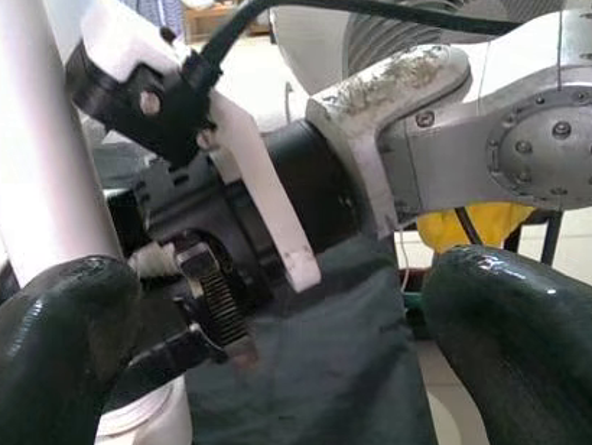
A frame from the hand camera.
camera to point column 19, row 139 distance pls Answer: 19.5cm.
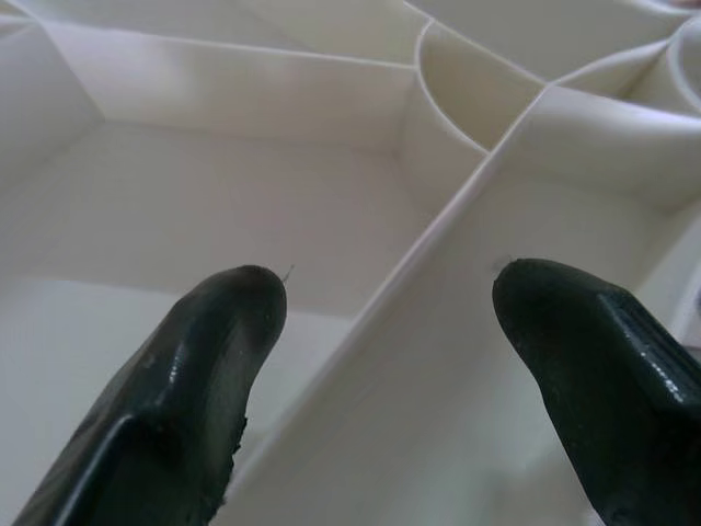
camera to point column 588, row 387 distance pls Answer: 7.0cm.
